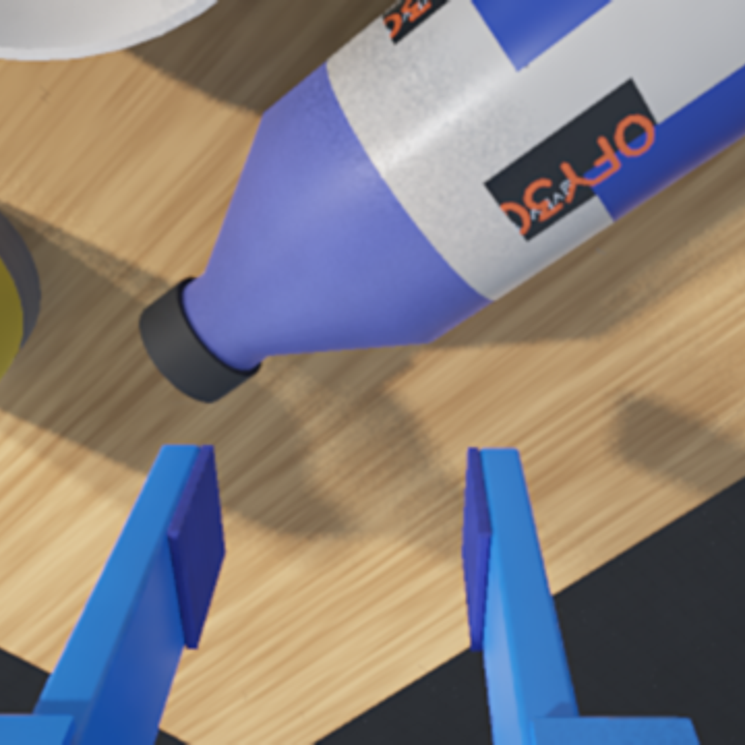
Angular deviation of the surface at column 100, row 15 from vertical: 11°
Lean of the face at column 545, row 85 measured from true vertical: 71°
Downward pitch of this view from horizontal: 57°
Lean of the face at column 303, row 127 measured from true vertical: 29°
